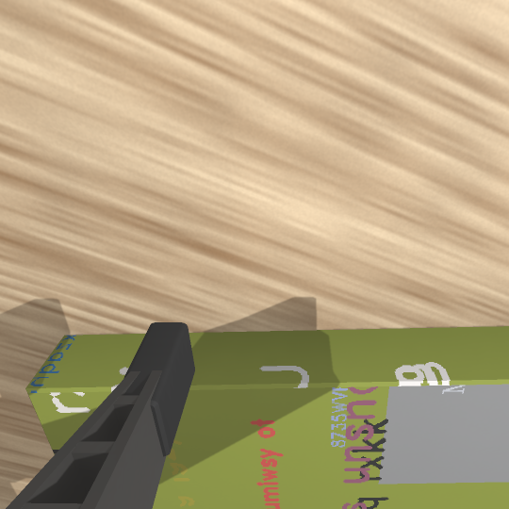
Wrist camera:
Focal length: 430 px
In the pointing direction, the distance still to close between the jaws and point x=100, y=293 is 3.7 cm.
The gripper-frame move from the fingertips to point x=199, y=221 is 3.7 cm to the left, 0.7 cm up and 3.8 cm forward.
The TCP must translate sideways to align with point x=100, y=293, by 6.7 cm to the left.
